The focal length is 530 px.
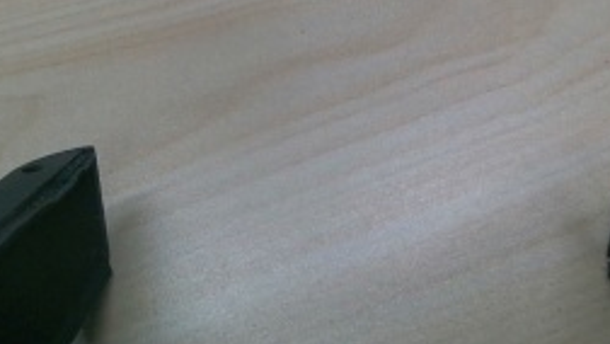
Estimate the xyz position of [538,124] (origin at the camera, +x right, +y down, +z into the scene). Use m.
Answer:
(0.051, -0.010, 0.114)

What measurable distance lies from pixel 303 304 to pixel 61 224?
45 mm

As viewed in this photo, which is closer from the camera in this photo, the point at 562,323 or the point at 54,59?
the point at 562,323

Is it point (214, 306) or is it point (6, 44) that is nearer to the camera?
point (214, 306)

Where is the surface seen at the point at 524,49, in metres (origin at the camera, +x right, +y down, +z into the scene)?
(0.051, -0.029, 0.122)

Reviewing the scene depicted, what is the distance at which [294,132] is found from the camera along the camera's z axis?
113 millimetres

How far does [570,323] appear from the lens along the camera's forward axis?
0.098 meters

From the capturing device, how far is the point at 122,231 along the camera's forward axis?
0.346 feet

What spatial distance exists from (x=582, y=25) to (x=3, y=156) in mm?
136

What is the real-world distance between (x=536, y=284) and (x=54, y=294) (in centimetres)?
8.3

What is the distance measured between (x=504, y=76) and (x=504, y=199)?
30 mm

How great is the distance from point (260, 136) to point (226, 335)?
4.0 centimetres

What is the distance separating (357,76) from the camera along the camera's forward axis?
0.391ft

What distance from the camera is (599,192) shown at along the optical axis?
0.355 feet

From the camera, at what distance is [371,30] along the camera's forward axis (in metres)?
0.124

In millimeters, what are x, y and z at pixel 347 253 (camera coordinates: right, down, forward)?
(8, 15, 103)

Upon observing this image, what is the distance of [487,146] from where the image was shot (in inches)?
4.42

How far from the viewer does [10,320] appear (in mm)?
65

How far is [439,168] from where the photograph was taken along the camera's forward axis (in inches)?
4.34

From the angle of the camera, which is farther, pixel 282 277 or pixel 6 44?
pixel 6 44

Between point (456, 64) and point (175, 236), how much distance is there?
0.239ft
